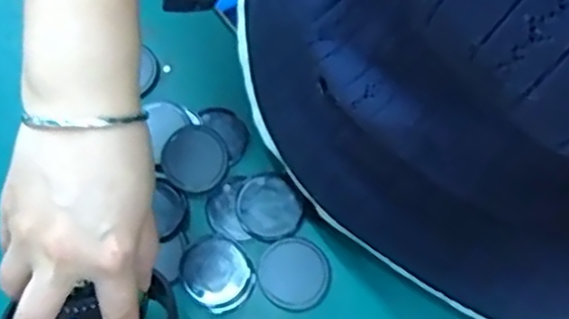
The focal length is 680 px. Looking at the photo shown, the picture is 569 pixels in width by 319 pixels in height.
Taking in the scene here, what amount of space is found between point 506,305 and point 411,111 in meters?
0.19

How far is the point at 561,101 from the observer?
17.4cm

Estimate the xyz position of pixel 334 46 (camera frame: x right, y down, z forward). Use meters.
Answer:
(0.021, -0.049, 0.297)

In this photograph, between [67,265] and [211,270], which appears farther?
[211,270]

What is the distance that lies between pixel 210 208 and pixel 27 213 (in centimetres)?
21.6

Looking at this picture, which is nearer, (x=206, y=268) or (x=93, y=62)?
(x=93, y=62)

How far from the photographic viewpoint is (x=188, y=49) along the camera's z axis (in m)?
0.53

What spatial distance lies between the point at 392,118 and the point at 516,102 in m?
0.10

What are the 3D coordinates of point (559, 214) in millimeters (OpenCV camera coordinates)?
(115, 23, 306)

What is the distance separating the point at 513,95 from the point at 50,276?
22.2 cm

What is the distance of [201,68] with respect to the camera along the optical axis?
53.7 centimetres

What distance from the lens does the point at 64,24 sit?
1.006 feet

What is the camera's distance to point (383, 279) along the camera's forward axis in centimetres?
51.9

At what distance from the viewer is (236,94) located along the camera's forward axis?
55.0cm

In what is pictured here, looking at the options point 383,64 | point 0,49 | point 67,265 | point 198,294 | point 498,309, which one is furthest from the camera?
point 0,49

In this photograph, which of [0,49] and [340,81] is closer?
[340,81]

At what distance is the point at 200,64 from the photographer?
536 millimetres

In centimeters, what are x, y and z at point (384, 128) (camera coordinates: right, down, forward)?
(4.1, -1.3, 29.2)

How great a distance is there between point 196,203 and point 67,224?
0.699 feet

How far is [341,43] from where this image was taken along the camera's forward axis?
0.29 metres

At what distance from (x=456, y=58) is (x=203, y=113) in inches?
14.33

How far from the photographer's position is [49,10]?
30.6 cm

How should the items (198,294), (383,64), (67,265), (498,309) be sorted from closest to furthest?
(383,64) → (67,265) → (498,309) → (198,294)
